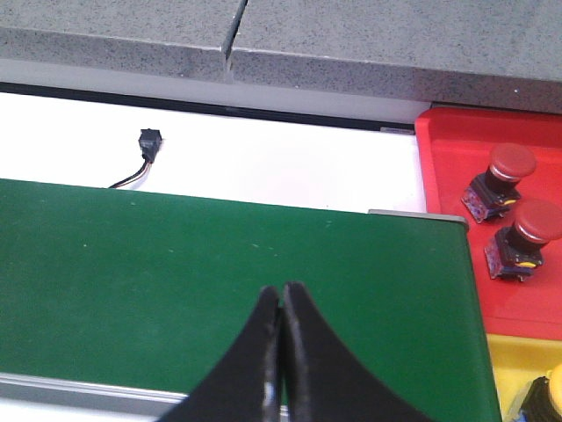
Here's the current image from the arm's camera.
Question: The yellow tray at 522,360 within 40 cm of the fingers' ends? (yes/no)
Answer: Yes.

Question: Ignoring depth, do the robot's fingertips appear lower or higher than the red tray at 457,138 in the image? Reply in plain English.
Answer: In the image, the robot's fingertips appear lower than the red tray at 457,138.

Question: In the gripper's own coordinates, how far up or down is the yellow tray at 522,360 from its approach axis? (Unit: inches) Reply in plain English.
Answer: The up/down offset of the yellow tray at 522,360 from the tool axis, in the tool frame, is 6.4 in down.

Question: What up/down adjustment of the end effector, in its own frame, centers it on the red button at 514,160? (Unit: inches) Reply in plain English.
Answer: For the arm to point straight at the red button at 514,160, its up/down shift in the end effector's frame is 1.1 in down.

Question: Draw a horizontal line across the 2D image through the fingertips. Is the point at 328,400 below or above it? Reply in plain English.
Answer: In the 2D image, the point at 328,400 is below the fingertips.

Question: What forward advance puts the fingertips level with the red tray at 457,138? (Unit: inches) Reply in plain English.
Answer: The gripper's remaining advance to be level with the red tray at 457,138 is 15.2 in.

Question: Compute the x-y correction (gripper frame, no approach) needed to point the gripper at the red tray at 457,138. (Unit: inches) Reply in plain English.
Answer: The in-plane displacement from the gripper axis to the red tray at 457,138 amounts to 7.7 in to the right and 1.4 in down.

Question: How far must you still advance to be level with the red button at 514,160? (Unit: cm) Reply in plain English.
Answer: The forward distance from the fingertips along the gripper's pointing direction to the red button at 514,160 is 26.9 cm.

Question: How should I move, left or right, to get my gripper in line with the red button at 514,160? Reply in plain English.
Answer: To center on the red button at 514,160, the arm must translate right.

